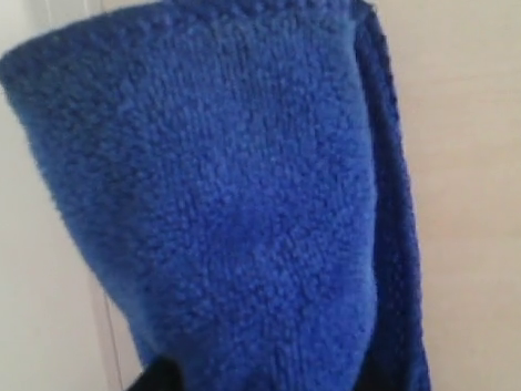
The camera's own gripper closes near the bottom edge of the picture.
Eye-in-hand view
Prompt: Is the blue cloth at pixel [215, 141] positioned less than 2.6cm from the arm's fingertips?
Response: No

